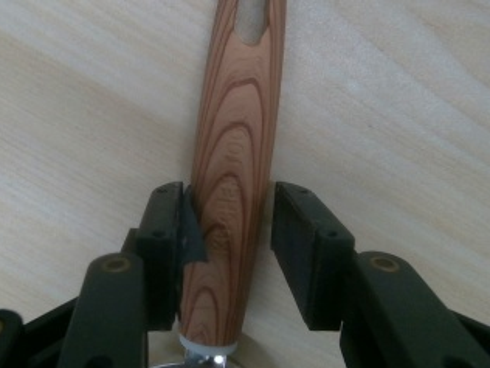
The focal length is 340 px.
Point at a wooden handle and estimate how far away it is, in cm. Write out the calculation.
Pixel: (242, 72)
Edges: (209, 344), (246, 45)
Size in the image = √((246 − 209)² + (344 − 45)²) = 301 px
Physical size ≈ 8.7 cm
Distance from the camera = focal length × physical size ÷ size in the image = 340 × 8.7 ÷ 301 = 9.8 cm
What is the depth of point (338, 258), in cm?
7.1
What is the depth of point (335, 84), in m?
0.107
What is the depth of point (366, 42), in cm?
10.4
